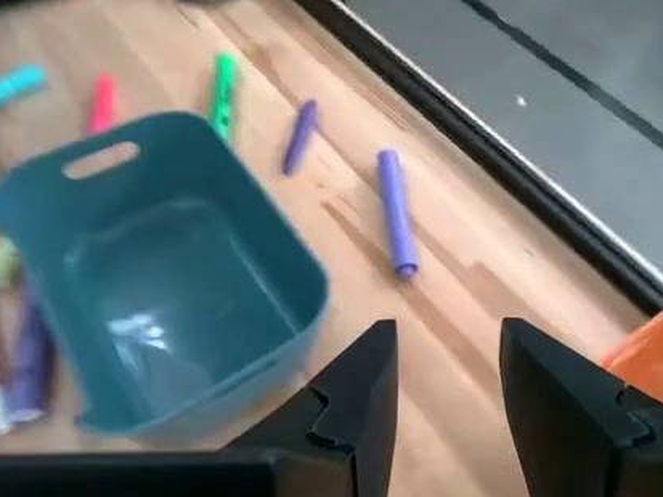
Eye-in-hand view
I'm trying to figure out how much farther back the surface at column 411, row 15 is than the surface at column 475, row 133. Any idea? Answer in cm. 166.9
